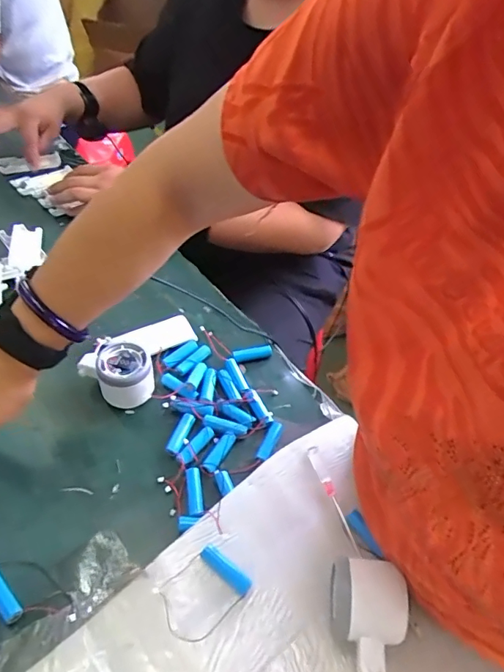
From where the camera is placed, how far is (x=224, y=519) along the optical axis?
0.42 metres

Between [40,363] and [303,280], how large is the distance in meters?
0.60

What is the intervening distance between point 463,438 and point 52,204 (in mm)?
729

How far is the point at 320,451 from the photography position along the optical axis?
48.9 centimetres

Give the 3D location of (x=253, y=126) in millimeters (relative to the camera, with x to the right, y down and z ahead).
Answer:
(1, -116, 268)

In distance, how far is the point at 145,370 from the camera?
20.01 inches

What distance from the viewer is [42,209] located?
0.77 metres

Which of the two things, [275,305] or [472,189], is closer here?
[472,189]

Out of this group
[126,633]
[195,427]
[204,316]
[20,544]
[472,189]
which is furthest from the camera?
[204,316]

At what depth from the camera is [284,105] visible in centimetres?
24.9

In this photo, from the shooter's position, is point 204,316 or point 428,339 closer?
point 428,339

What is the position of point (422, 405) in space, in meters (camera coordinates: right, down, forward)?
(0.089, 0.037, 0.245)

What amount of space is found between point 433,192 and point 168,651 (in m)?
0.37

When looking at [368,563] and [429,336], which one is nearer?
[429,336]

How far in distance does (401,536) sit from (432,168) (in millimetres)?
267

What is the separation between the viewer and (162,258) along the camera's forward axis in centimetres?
38.3

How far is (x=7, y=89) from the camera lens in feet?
3.65

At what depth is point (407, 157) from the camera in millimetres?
206

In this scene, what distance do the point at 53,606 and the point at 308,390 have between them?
33.3 cm

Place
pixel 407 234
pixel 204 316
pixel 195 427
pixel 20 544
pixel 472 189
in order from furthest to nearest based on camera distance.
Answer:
pixel 204 316 > pixel 195 427 > pixel 20 544 > pixel 407 234 > pixel 472 189

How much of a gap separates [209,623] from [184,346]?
1.005ft

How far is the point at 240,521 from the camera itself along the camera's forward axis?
42.8 cm

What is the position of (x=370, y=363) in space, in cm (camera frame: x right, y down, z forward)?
(6.5, 1.6, 25.9)
